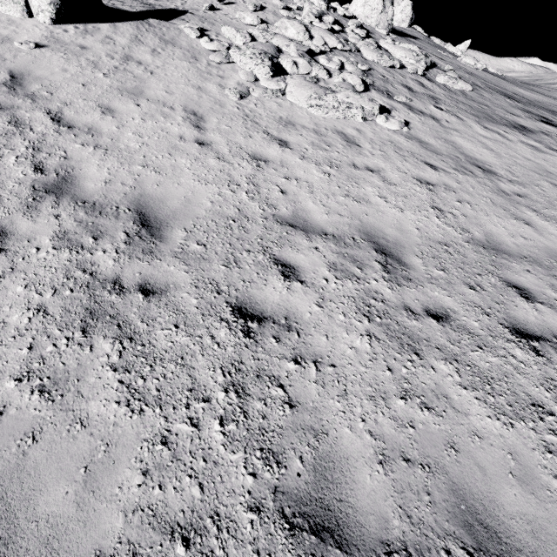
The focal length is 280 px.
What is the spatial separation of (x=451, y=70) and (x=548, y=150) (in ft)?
31.7

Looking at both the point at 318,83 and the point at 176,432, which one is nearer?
the point at 176,432

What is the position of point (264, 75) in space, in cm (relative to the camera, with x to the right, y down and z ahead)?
(-47, -664, 909)

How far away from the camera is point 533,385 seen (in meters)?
3.62

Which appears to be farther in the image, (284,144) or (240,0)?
(240,0)

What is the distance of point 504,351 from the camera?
12.9 feet

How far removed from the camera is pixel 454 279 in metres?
4.79

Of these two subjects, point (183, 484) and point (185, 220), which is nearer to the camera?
point (183, 484)

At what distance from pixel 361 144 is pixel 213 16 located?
35.8 feet

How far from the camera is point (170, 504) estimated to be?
7.73ft

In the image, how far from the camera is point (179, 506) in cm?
236

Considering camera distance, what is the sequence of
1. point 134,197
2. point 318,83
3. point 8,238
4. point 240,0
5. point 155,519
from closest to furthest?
point 155,519 < point 8,238 < point 134,197 < point 318,83 < point 240,0

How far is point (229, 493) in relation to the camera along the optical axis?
2.47m

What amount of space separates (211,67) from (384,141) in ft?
20.3

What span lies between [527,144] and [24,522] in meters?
15.9

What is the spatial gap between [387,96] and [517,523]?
12544 mm

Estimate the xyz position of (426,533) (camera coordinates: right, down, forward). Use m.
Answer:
(1.30, 2.24, 2.45)

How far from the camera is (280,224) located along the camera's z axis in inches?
202

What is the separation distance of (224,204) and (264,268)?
1707mm

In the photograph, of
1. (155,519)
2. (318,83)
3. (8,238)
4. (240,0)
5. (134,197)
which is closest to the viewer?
(155,519)

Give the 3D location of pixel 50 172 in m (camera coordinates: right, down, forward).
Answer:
(-4.04, -1.87, 4.93)

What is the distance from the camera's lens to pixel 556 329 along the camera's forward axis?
171 inches

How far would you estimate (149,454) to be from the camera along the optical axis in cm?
257
